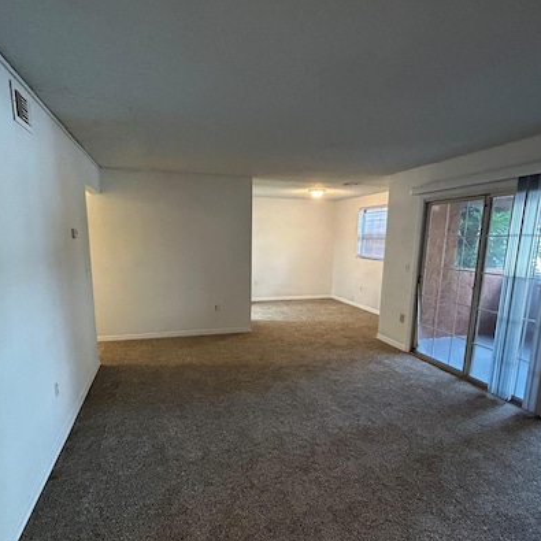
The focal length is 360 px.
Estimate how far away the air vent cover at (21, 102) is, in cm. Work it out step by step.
Edges: (11, 79), (31, 131)
Actual span ≈ 31.0 cm
Span in the image = √((31 - 11)² + (131 - 79)²) = 56 px
Depth = focal length · actual span / span in the image = 360 · 31.0 / 56 = 199.3 cm
